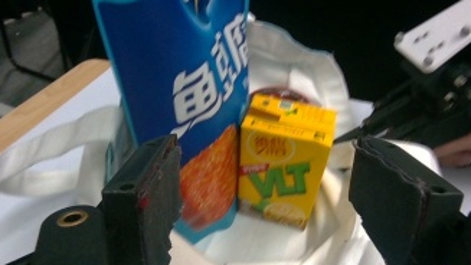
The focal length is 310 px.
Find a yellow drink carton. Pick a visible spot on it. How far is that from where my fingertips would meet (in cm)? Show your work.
Where the fingertips would meet: at (264, 169), depth ≈ 11.4 cm
Yellow drink carton: at (287, 130), depth ≈ 21.7 cm
Ahead = object depth - fingertip depth = 21.7 - 11.4 = 10.3 cm
Right of the fingertips ≈ 2.5 cm
Down from the fingertips ≈ -2.0 cm
Straight-line distance = √(ahead² + right² + down²) = √(10.3² + 2.5² + (-2.0)²) = 10.8 cm
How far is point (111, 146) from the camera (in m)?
0.160
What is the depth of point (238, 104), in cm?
22.5
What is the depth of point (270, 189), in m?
0.254
